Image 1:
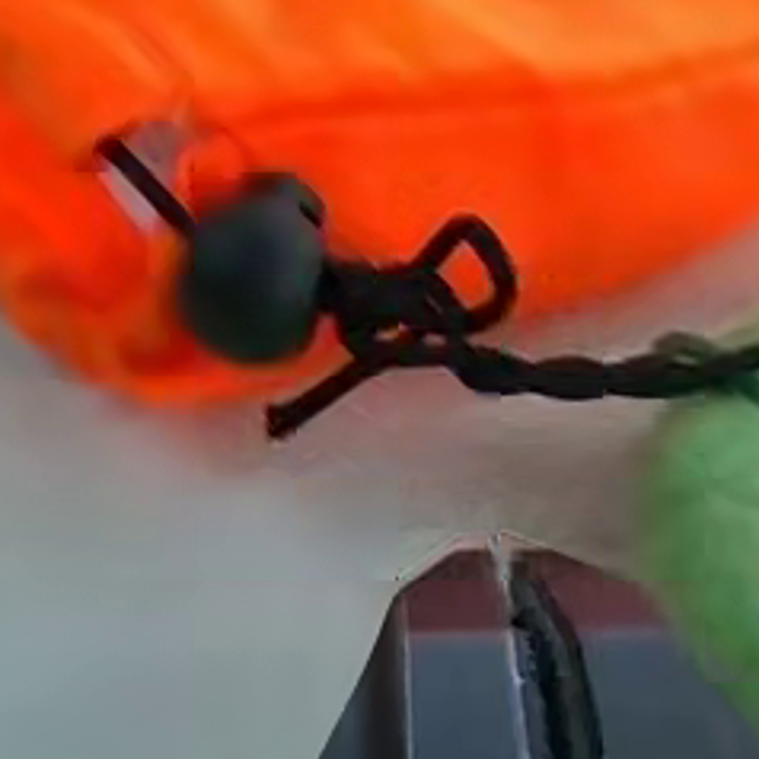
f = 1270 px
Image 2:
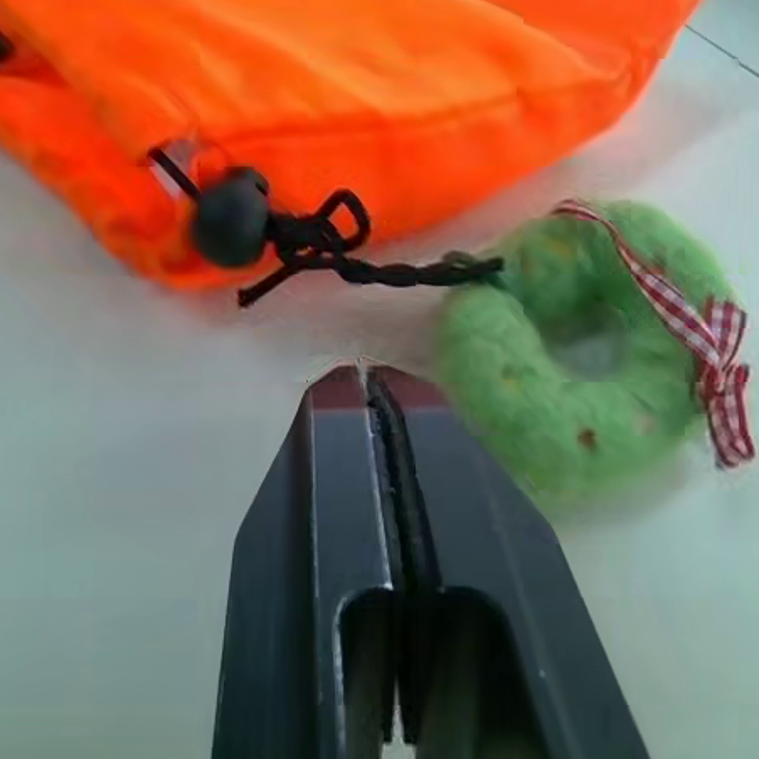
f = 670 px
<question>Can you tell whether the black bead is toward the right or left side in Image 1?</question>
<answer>left</answer>
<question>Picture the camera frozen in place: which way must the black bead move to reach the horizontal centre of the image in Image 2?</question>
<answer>right</answer>
